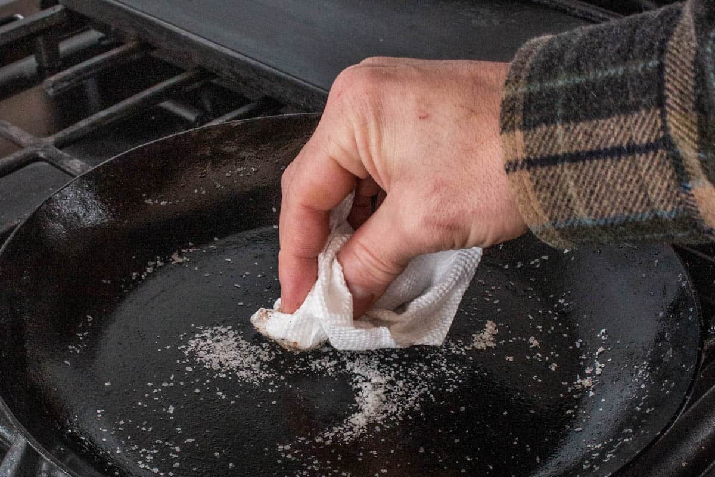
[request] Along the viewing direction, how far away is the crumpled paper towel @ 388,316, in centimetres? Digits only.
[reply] 52.4
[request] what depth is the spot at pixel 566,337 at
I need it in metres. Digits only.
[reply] 0.534
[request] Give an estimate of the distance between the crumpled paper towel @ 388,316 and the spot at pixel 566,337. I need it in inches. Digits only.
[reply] 3.3
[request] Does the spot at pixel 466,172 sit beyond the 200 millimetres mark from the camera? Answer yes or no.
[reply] yes
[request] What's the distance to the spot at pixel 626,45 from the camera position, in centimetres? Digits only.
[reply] 38.7
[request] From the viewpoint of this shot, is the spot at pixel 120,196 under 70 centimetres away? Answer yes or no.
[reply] yes
